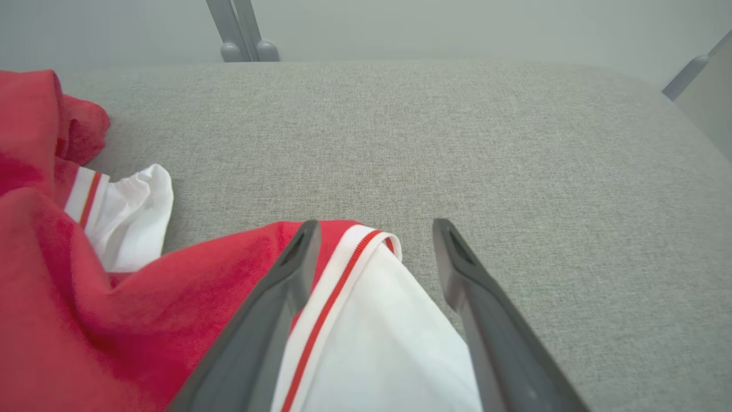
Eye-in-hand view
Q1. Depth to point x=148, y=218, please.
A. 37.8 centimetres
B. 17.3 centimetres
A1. B. 17.3 centimetres

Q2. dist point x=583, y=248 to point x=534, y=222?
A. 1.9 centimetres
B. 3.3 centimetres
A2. B. 3.3 centimetres

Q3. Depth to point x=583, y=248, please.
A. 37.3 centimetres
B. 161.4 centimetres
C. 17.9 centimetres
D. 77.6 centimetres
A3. C. 17.9 centimetres

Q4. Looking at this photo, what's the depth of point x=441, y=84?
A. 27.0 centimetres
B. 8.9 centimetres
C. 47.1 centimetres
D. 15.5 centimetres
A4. A. 27.0 centimetres

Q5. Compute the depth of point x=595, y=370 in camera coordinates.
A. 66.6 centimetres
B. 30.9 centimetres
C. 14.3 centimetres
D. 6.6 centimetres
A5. C. 14.3 centimetres

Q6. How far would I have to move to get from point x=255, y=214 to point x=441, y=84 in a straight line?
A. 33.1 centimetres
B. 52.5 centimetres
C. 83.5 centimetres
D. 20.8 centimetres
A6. D. 20.8 centimetres

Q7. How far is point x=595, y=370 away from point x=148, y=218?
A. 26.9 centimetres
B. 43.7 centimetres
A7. A. 26.9 centimetres

